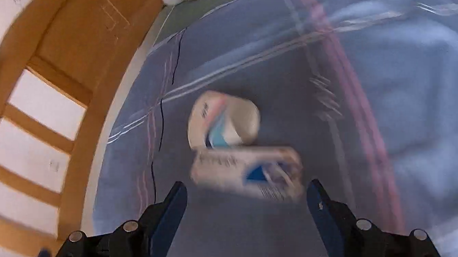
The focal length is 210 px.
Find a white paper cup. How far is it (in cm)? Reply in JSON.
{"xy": [222, 119], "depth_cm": 25.6}
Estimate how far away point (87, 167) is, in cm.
42.4
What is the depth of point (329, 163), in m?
0.21
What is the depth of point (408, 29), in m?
0.21
